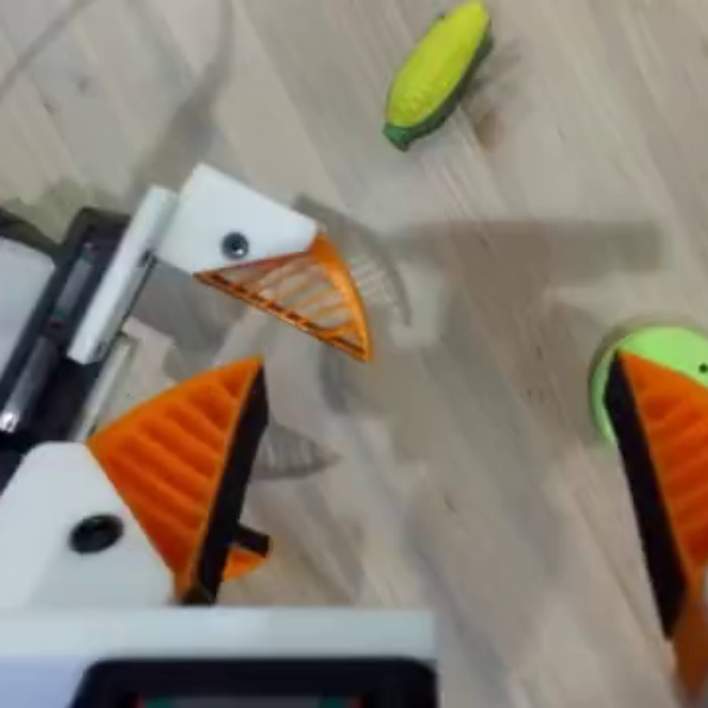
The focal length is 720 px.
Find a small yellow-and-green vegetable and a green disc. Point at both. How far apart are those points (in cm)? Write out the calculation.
Small yellow-and-green vegetable: pixel (445, 58), depth ≈ 40.9 cm
Green disc: pixel (673, 345), depth ≈ 43.9 cm
Difference in the image plane ≈ 21.5 cm
Depth difference = 43.9 − 40.9 = 3.0 cm
Distance = √(difference in the image plane² + depth difference²) = √(21.5² + 3.0²) = 21.7 cm
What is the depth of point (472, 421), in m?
0.469
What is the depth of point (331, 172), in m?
0.448
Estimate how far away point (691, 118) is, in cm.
43.9
